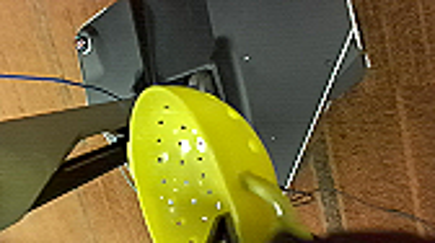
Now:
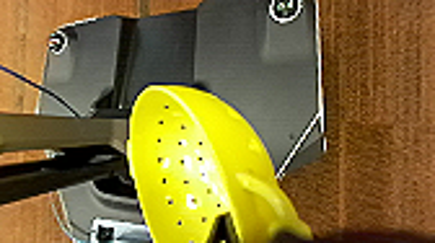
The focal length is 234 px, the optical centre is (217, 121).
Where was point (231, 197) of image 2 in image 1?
moved
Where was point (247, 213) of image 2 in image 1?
moved
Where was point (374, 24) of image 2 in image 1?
out of view
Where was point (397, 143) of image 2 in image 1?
out of view
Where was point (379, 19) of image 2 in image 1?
out of view
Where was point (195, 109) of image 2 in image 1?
moved
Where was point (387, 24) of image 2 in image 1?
out of view
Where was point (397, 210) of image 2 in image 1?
out of view
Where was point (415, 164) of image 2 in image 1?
out of view
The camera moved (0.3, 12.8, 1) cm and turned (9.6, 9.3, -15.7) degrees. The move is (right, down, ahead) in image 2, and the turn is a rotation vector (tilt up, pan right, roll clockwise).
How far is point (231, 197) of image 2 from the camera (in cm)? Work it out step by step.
Same point in image 1: it moved, so can't triangulate
Depth ≈ 11.0 cm
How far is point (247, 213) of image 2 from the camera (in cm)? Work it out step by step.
Same point in image 1: it moved, so can't triangulate
Depth ≈ 11.2 cm
